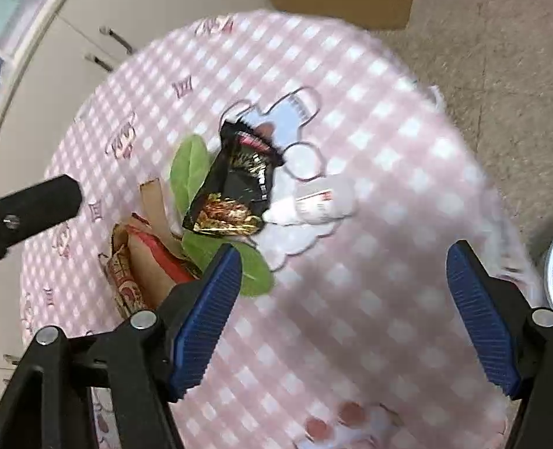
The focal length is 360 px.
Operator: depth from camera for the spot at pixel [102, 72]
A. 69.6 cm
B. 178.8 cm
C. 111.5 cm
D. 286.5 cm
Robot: A
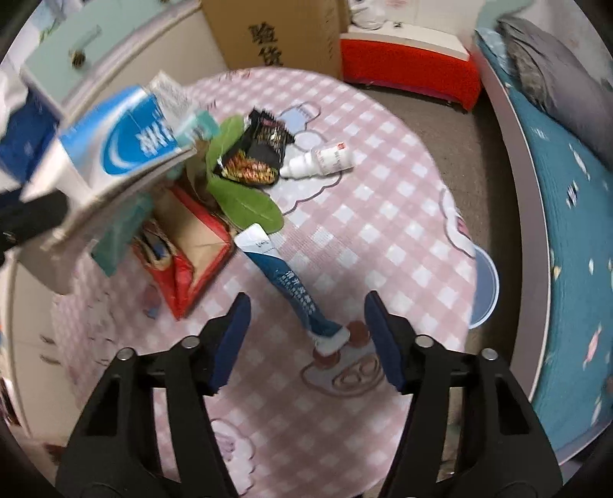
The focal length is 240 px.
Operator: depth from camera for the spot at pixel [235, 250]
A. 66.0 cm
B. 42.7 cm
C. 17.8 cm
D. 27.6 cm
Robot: C
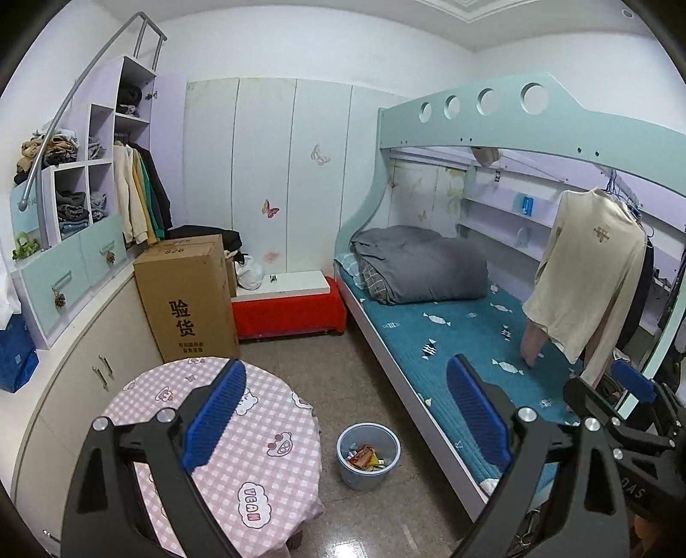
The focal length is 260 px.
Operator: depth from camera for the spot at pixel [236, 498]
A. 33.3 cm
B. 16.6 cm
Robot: A
